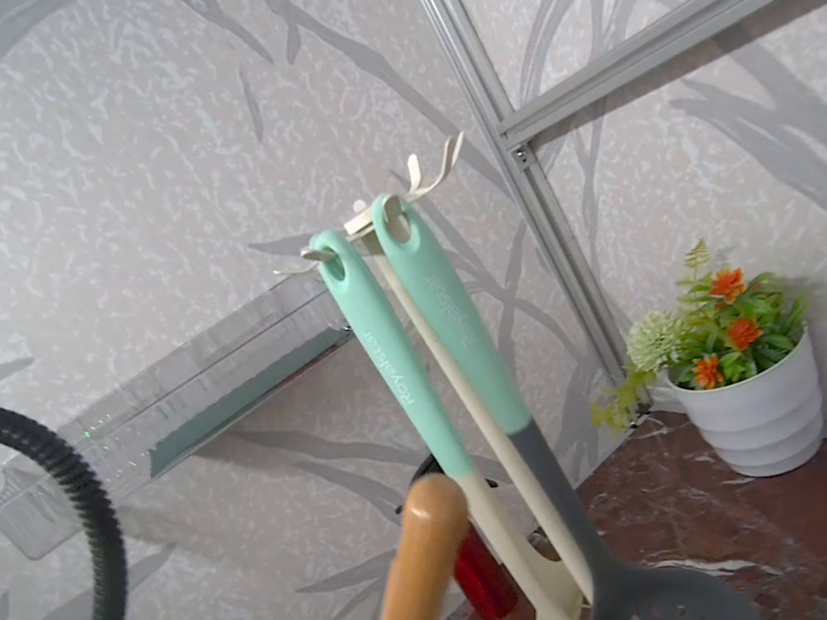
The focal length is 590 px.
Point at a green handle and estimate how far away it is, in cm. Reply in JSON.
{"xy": [420, 262], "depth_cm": 23.6}
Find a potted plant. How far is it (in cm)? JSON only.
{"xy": [727, 349], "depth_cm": 53.7}
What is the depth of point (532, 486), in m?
0.289
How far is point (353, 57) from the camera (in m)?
0.674
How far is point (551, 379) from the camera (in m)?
0.812
